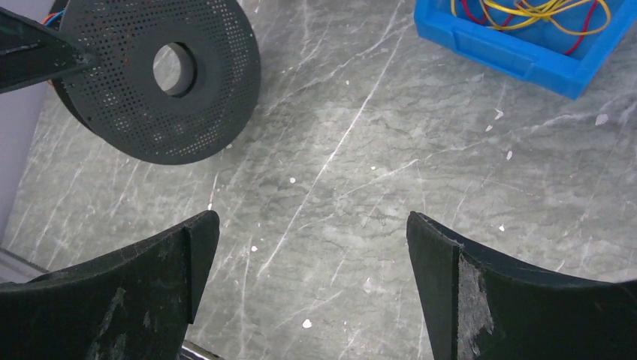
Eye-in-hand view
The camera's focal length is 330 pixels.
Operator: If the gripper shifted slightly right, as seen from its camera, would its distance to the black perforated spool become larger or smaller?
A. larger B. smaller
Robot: A
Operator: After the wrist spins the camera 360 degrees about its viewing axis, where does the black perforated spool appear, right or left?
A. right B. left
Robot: B
